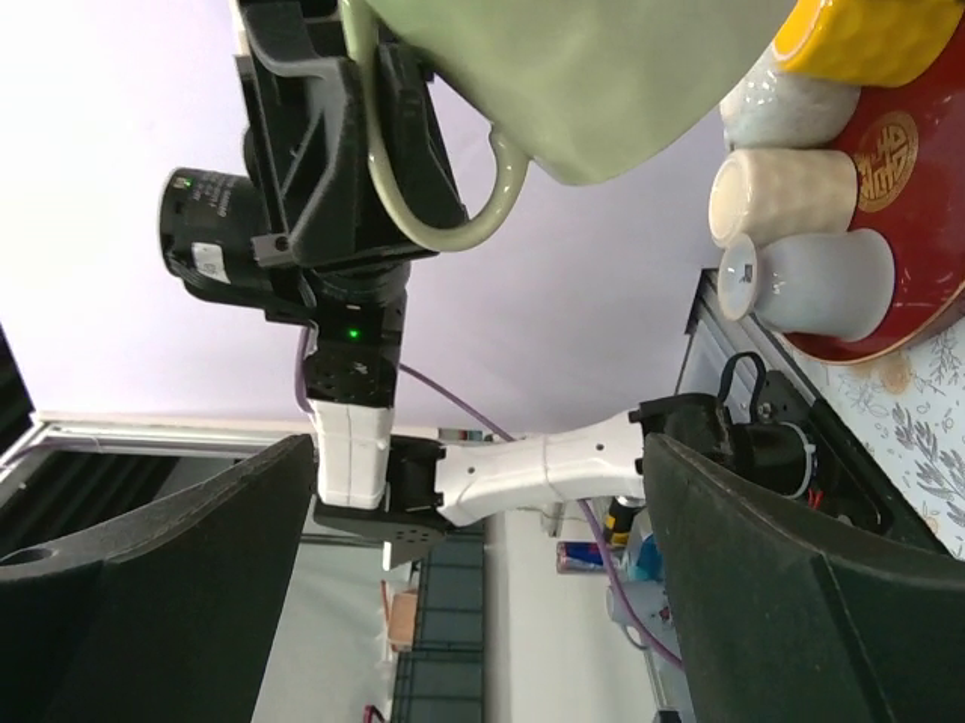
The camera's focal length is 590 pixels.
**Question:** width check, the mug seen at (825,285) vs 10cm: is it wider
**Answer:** no

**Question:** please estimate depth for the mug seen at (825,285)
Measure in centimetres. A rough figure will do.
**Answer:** 42cm

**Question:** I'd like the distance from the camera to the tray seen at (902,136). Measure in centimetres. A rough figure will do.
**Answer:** 41cm

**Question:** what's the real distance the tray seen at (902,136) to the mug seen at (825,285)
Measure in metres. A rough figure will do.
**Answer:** 0.12m

